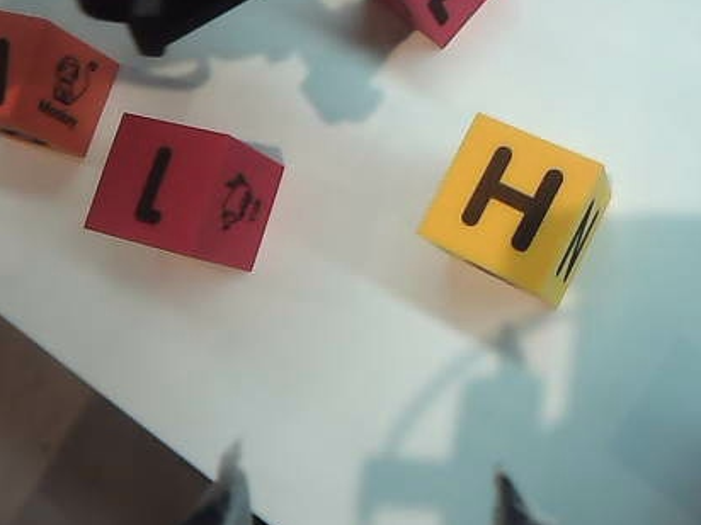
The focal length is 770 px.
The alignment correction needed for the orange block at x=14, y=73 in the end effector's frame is 183 millimeters left and 52 millimeters down.
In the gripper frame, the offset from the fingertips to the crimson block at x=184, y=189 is 96 millimeters left, 76 millimeters down and 195 millimeters forward.
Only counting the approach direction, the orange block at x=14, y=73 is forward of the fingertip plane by 251 millimeters.
